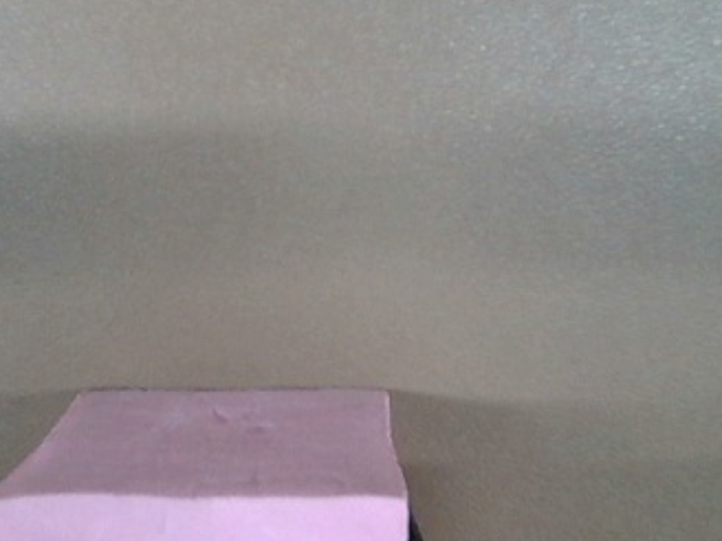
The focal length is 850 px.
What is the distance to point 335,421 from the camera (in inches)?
6.05

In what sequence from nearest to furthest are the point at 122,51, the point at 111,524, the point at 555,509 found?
the point at 111,524 → the point at 122,51 → the point at 555,509

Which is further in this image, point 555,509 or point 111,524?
point 555,509

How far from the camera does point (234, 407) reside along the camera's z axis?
163mm

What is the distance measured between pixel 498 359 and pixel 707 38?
0.242 feet

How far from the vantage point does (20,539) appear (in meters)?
0.117

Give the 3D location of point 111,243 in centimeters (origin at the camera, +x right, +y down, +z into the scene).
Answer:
(-5.1, -0.6, 17.0)

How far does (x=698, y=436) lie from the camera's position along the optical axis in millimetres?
181

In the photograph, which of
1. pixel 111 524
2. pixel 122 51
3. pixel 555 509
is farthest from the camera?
pixel 555 509

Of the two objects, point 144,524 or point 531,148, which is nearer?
point 144,524

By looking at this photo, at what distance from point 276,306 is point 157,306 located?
2.4 cm

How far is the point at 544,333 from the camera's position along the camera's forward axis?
17.6cm

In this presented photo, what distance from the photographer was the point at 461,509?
0.183 metres

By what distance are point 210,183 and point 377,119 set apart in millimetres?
36

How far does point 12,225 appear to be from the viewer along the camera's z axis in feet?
0.553

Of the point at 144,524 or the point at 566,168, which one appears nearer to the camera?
the point at 144,524

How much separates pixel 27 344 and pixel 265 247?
5.4cm

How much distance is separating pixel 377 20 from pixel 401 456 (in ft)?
0.290

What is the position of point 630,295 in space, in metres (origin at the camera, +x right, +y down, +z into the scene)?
(0.053, 0.005, 0.175)

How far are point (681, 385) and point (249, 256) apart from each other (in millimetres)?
90

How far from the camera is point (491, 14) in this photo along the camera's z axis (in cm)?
16.4

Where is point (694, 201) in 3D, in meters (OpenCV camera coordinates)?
(0.065, -0.014, 0.172)

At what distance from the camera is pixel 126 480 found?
123 millimetres
